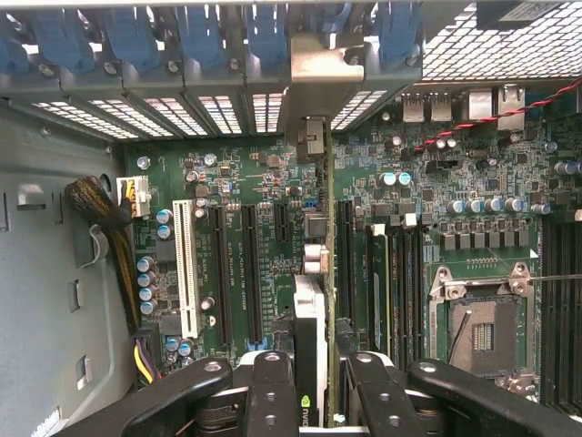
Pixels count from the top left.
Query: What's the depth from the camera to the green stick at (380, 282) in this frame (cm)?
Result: Around 23.0 cm.
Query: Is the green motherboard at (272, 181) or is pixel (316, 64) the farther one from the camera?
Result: Looks like the green motherboard at (272, 181).
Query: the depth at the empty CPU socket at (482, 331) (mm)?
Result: Its depth is about 247 mm.
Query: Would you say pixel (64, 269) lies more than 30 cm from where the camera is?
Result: No.
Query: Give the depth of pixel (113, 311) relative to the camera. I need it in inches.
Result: Somewhere near 8.3 in.
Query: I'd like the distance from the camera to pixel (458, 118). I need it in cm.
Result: I'd estimate 22.3 cm.
